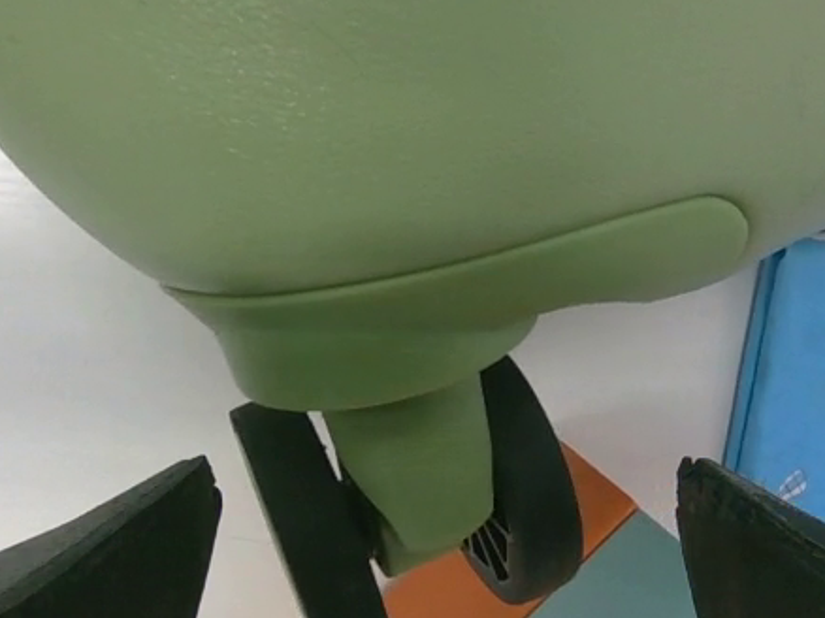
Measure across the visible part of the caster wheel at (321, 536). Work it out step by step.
True span ≈ 1.3 cm
Endpoints: (281, 552), (358, 523)
Apparent span = sqrt((358 - 281)^2 + (552 - 523)^2) = 82 px
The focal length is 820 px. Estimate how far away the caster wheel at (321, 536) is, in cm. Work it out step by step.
Distance = focal length * true span / apparent span = 820 * 1.3 / 82 = 13.0 cm
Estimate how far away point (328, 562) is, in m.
0.131
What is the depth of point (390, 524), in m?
0.129
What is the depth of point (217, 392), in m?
0.315
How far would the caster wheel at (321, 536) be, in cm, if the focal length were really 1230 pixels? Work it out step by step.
Distance = focal length * true span / apparent span = 1230 * 1.3 / 82 = 19.5 cm
